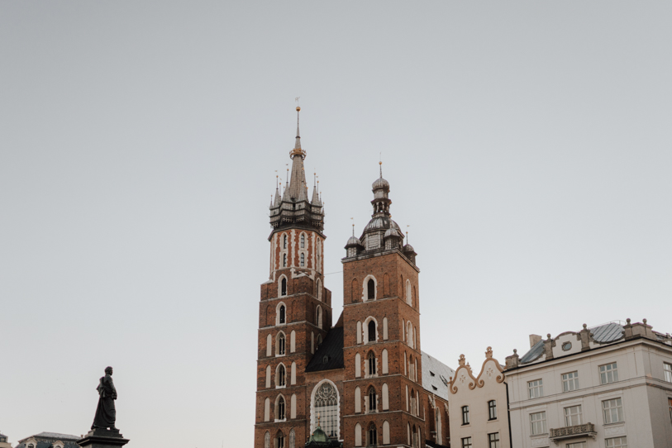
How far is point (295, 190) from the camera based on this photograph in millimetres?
77034

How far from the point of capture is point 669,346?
139 ft

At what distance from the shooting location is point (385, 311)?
63375 millimetres

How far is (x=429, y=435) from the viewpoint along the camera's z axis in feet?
217

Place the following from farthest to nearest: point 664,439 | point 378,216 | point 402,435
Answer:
1. point 378,216
2. point 402,435
3. point 664,439

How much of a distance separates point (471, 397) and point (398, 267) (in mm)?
16898

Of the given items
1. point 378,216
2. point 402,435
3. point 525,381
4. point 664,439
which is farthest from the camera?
point 378,216

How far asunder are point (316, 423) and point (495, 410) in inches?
783

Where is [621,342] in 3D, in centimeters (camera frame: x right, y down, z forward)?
(1601, 667, 4171)

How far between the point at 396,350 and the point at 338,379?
6.18 m

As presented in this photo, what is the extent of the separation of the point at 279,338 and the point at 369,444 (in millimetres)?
13702

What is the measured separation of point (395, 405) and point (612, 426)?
72.1 feet

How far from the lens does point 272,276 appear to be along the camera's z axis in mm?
71769

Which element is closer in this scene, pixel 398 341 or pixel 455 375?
pixel 455 375

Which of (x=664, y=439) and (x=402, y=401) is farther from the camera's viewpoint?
(x=402, y=401)

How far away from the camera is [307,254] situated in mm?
72294

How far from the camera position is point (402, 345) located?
62478 mm

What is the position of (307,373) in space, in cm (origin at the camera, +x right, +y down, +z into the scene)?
(-250, 1324, 6567)

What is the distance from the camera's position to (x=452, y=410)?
5118cm

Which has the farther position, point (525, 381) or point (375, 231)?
point (375, 231)

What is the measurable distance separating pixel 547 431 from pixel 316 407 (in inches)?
979

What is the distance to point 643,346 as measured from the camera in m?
41.0

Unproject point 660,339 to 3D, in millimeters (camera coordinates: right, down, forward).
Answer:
(18804, 6682, 43012)
